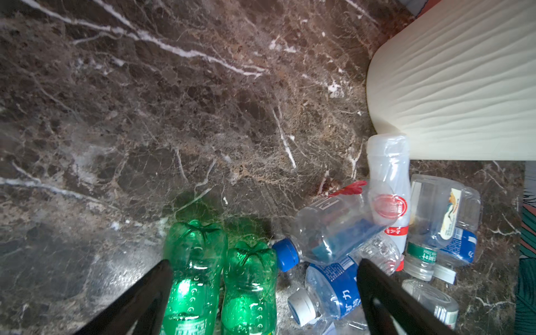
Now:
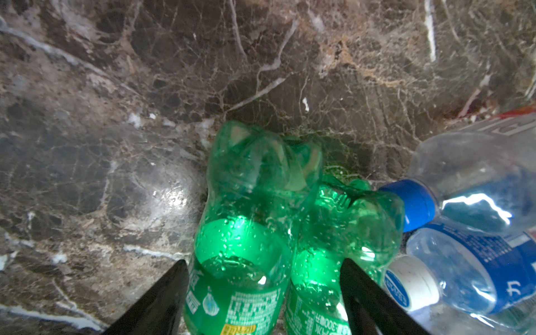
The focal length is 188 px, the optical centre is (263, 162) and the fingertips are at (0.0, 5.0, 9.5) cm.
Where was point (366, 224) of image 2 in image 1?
[251, 270]
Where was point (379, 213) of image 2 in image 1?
[262, 262]
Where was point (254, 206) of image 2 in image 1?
[188, 270]
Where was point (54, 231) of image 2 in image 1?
[40, 317]
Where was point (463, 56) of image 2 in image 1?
[311, 163]
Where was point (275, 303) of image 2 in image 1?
[204, 330]
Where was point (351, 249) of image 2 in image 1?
[245, 286]
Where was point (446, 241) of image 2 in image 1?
[317, 273]
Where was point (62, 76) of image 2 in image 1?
[70, 206]
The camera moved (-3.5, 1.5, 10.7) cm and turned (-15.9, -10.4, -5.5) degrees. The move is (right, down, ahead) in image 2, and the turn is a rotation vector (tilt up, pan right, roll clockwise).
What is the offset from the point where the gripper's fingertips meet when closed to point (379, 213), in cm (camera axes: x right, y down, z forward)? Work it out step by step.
In image 1: (262, 262)
Lens distortion: small
With the camera's turn undone = (262, 262) rotated by (15.9, 10.4, 5.5) degrees = (289, 204)
Shift in x = 289 - 379 = -90 px
Pixels from centre = 289 - 263 = 26 px
Depth = (focal length * move right - pixels from centre * move ahead) / shift = (188 * (-3.5) - 26 * 10.7) / (-90) = (-658 - 278.2) / (-90) = -936.2 / (-90) = 10.4 cm
Right of the camera: about 6.4 cm
Down from the camera: about 2.6 cm
Offset = (right, down, depth) - fingertips = (6.4, 2.6, 10.4) - (0.0, 5.0, 9.5) = (6.4, -2.4, 0.9) cm
Between the fingers? no
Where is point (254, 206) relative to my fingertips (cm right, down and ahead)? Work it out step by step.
In image 1: (188, 270)
Lens distortion: small
With the camera's turn undone = (188, 270) rotated by (15.9, 10.4, 5.5) degrees = (225, 200)
Shift in x = 225 - 254 = -29 px
Pixels from centre = 225 - 263 = -38 px
Depth = (focal length * move right - pixels from centre * move ahead) / shift = (188 * (-3.5) - (-38) * 10.7) / (-29) = (-658 - (-406.6)) / (-29) = -251.4 / (-29) = 8.7 cm
Right of the camera = (x - centre x) * depth / focal length = (254 - 263) * 8.7 / 188 = -0.4 cm
Down from the camera = (y - centre y) * depth / focal length = (206 - 162) * 8.7 / 188 = 2.0 cm
Offset = (right, down, depth) - fingertips = (-0.4, 2.0, 8.7) - (0.0, 5.0, 9.5) = (-0.4, -3.0, -0.8) cm
Between the fingers? no
